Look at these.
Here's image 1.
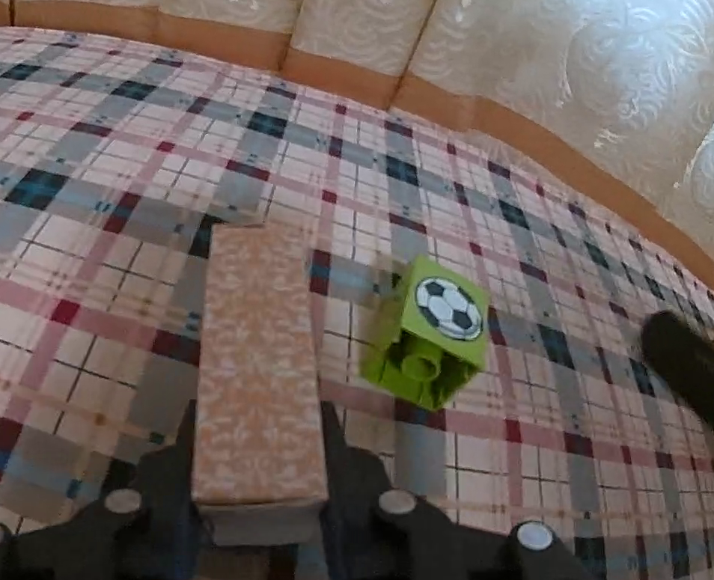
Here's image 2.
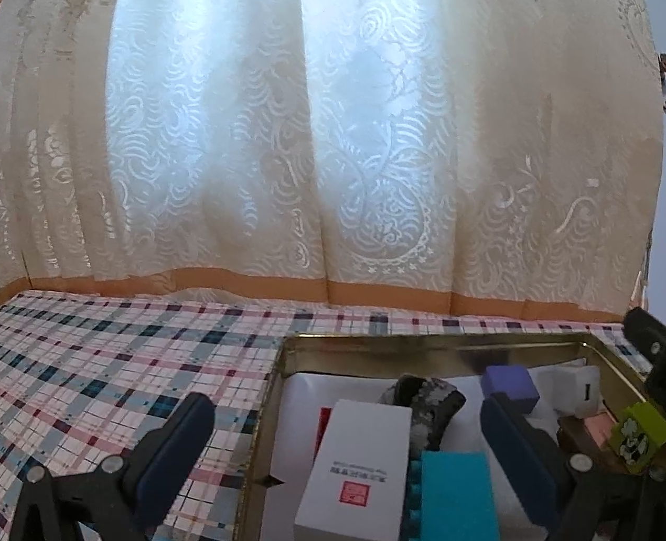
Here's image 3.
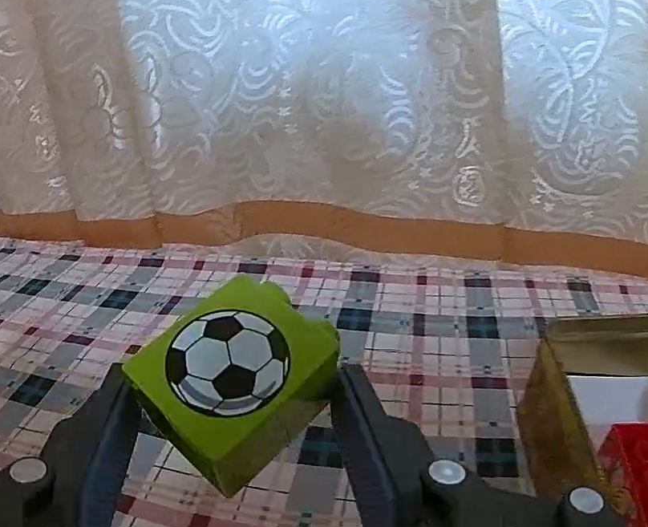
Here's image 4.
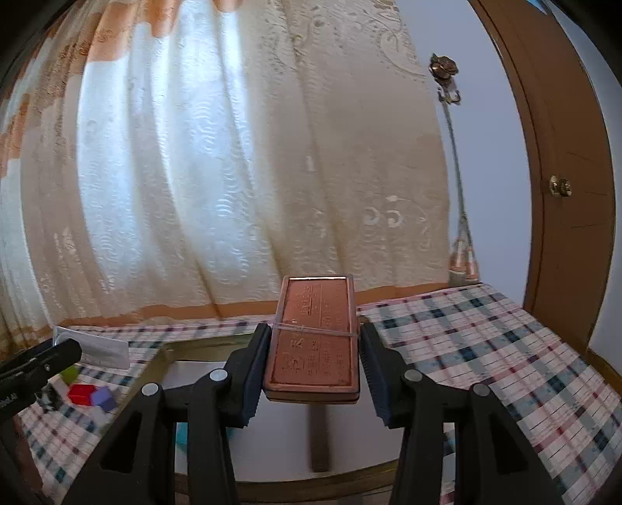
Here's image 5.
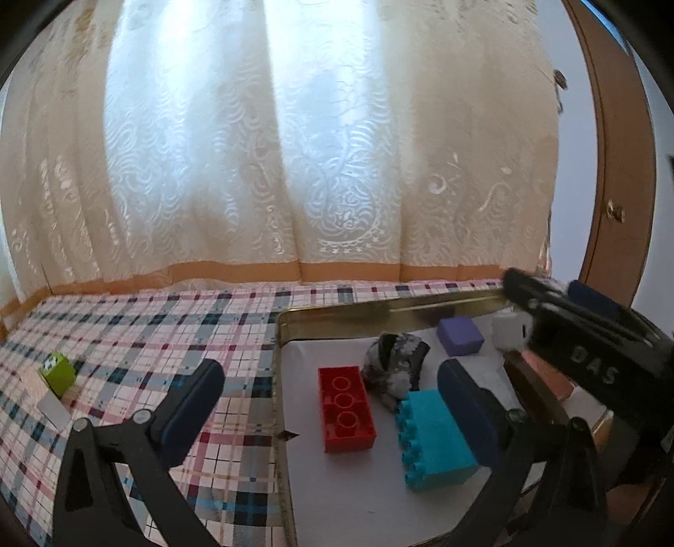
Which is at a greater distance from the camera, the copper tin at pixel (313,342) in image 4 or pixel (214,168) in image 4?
pixel (214,168) in image 4
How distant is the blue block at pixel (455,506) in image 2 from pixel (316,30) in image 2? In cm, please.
40.5 cm
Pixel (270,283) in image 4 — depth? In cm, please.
41.0 cm
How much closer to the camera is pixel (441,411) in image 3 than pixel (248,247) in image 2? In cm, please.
12.6 cm
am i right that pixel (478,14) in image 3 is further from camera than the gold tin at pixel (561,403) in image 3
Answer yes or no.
yes
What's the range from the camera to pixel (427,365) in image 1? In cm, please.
15.0 cm
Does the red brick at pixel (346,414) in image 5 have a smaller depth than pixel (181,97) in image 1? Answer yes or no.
yes
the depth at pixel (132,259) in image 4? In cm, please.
42.0 cm
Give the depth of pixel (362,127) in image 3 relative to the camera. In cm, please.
34.9 cm
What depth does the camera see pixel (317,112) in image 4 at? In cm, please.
30.4 cm
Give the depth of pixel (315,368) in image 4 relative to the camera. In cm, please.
9.7 cm
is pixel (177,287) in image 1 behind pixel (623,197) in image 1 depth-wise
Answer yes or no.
no
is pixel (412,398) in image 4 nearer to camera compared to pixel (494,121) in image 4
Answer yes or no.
yes
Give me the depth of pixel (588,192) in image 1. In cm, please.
37.5 cm
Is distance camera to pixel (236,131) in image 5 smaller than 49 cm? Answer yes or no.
yes
